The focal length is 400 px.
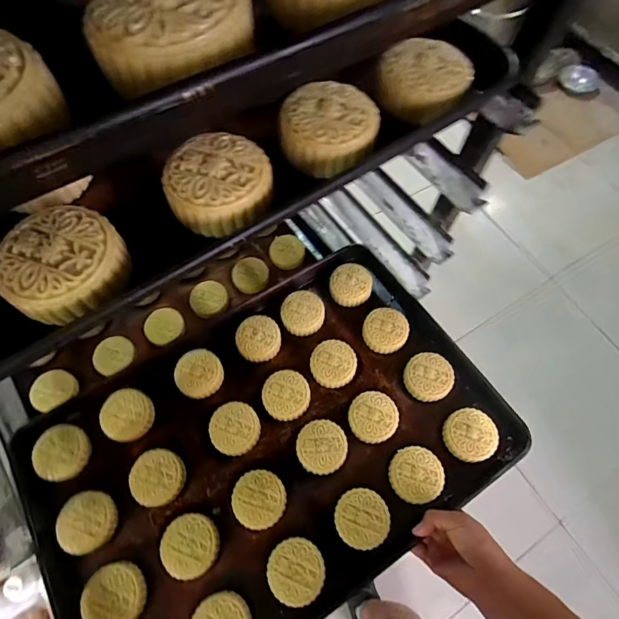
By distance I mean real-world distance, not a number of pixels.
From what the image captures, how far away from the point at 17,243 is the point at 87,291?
2.01 inches

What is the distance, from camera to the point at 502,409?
0.56 m

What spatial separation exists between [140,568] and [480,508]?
45.90 inches

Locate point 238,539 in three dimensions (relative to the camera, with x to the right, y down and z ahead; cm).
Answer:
(-9.0, 29.2, 51.3)

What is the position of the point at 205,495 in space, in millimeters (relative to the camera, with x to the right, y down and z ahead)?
(-137, 246, 533)

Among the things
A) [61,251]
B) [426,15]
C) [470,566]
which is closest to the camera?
[426,15]

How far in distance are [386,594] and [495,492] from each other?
47.9cm

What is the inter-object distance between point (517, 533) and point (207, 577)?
3.753 ft

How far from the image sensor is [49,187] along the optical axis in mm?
150

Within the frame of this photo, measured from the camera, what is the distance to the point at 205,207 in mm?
239

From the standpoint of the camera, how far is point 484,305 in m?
1.71

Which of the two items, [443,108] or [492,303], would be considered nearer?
[443,108]

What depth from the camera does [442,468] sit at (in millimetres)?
518

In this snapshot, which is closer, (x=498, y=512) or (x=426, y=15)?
(x=426, y=15)

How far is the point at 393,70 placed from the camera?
0.958 feet

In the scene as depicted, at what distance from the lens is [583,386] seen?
1637mm

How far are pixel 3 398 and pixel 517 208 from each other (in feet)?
6.11

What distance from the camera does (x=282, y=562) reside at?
0.47m

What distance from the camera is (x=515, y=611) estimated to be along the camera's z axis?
400mm

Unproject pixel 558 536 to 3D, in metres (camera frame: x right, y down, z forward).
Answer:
(0.749, 0.684, 1.214)

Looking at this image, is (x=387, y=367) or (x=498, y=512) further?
(x=498, y=512)

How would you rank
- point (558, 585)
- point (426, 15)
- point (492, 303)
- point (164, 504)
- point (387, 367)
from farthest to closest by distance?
point (492, 303), point (558, 585), point (387, 367), point (164, 504), point (426, 15)

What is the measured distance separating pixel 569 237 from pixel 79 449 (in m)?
1.92
